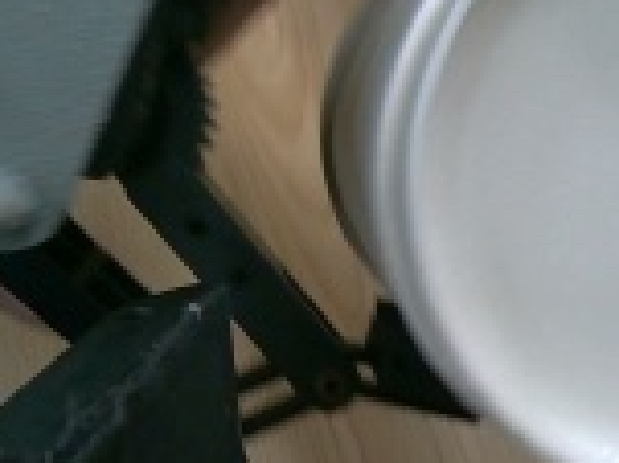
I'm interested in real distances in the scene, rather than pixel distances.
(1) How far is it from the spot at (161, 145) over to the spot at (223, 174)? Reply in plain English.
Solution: The distance separating the spot at (161, 145) and the spot at (223, 174) is roughly 0.173 m.
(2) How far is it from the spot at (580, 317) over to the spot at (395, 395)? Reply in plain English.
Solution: The distance separating the spot at (580, 317) and the spot at (395, 395) is roughly 0.076 m.
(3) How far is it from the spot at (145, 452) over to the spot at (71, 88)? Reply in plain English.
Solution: The distance separating the spot at (145, 452) and the spot at (71, 88) is roughly 0.036 m.
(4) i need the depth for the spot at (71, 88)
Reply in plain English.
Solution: In this image, the depth of the spot at (71, 88) is roughly 0.072 m.
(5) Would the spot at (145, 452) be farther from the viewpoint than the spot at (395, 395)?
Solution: No
